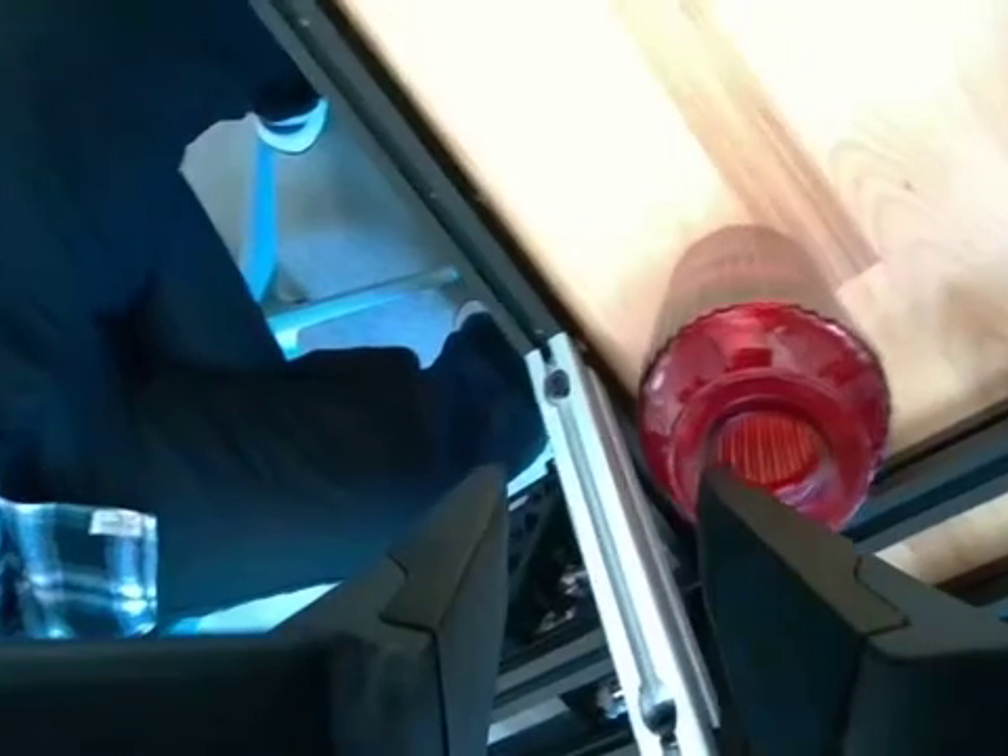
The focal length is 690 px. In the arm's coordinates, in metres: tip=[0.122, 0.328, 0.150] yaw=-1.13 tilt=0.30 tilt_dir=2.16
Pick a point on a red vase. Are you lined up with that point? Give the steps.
Red vase: pixel (761, 412)
Spot straight below the gripper: (700, 273)
Offset right in the picture ≈ 0.022 m
Offset up in the picture ≈ 0.003 m
Picture right, in the arm's axes = (cos(yaw), sin(yaw)) = (cos(-1.13), sin(-1.13)) = (0.427, -0.904)
Picture up, in the arm's axes = (-sin(yaw), cos(yaw)) = (0.904, 0.427)
Move = offset right × picture right + offset up × picture up = 0.022 × (0.427, -0.904) + 0.003 × (0.904, 0.427) = (0.012, -0.019) m
New position = tip + move = (0.122, 0.328) + (0.012, -0.019) = (0.134, 0.309) m
Distance to move = √(0.012² + (-0.019)²) = 0.022 m
Lined up (within 0.02 m)? 0.022 ≥ 0.02, so no
